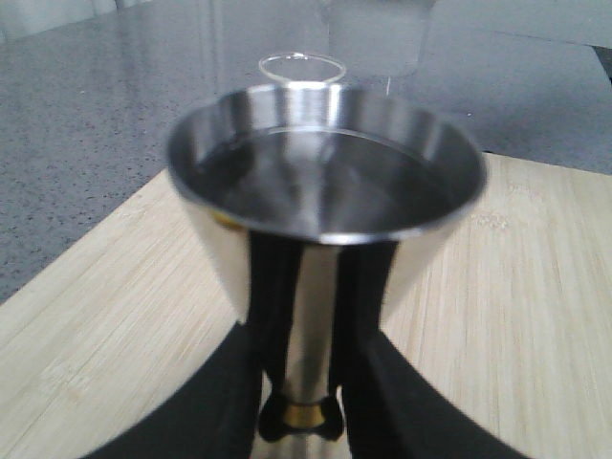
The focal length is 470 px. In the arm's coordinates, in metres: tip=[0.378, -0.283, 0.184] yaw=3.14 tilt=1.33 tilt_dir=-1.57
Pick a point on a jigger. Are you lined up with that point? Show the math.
Jigger: pixel (323, 191)
Spot straight below the gripper: (305, 344)
Offset right in the image ≈ 0.003 m
Offset up in the image ≈ 0.003 m
Image right, in the arm's axes = (cos(yaw), sin(yaw)) = (cos(3.14), sin(3.14)) = (-1.000, 0.002)
Image up, in the arm's axes = (-sin(yaw), cos(yaw)) = (-0.002, -1.000)
Move = offset right × image right + offset up × image up = 0.003 × (-1.000, 0.002) + 0.003 × (-0.002, -1.000) = (-0.003, -0.003) m
New position = tip + move = (0.378, -0.283) + (-0.003, -0.003) = (0.375, -0.286) m
Length of the move = √((-0.003)² + (-0.003)²) = 0.004 m
Lined up (within 0.02 m)? 0.004 < 0.02, so yes
